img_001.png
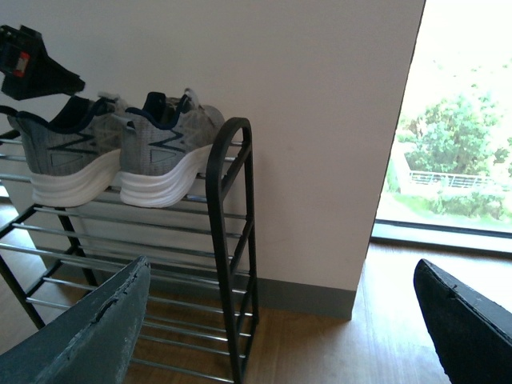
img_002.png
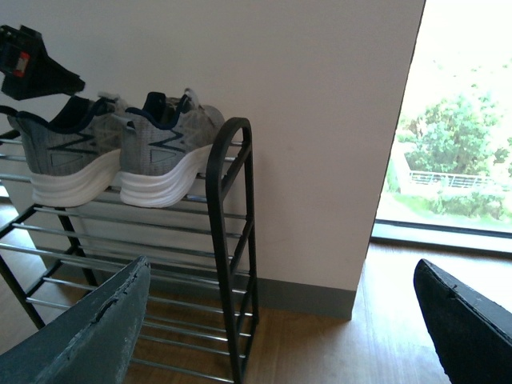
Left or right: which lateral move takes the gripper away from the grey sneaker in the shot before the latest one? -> right
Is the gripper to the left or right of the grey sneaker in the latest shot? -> right
